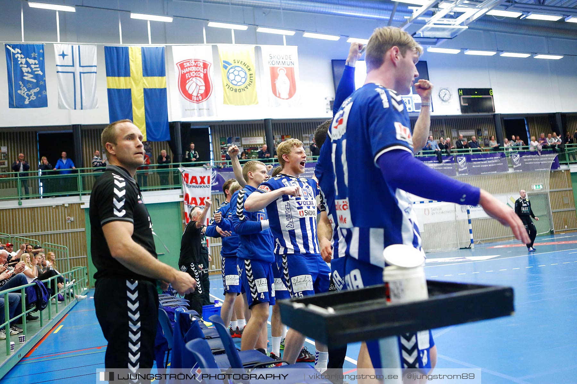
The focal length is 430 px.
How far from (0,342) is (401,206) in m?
6.42

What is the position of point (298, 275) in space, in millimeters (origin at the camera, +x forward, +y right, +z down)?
(3730, 88, 724)

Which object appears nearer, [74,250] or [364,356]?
[364,356]

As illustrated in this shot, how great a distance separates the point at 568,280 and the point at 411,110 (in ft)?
43.0

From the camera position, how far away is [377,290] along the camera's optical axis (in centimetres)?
137

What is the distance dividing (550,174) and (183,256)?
22.3 m

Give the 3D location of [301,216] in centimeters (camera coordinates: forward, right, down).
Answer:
(386, 11, 22)

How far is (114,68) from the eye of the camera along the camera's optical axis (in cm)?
1410

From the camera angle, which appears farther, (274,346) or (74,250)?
(74,250)

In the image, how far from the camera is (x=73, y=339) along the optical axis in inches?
261

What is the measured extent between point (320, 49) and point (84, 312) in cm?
1628

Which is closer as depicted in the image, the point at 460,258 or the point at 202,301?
the point at 202,301

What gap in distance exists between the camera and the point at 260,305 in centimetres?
406

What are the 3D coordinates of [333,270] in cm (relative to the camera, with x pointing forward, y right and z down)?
(213, 22, 39)

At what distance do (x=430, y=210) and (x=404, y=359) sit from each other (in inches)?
637

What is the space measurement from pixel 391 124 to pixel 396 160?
16cm

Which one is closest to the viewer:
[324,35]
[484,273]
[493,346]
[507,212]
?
[507,212]

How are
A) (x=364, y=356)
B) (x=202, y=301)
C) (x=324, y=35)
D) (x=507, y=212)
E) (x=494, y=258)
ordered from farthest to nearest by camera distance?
1. (x=324, y=35)
2. (x=494, y=258)
3. (x=202, y=301)
4. (x=364, y=356)
5. (x=507, y=212)

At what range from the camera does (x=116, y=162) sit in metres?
2.56

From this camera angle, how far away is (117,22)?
18.4 meters

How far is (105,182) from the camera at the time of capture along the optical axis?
2305 millimetres

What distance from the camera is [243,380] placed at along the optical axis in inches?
84.7

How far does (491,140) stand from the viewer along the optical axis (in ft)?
72.7
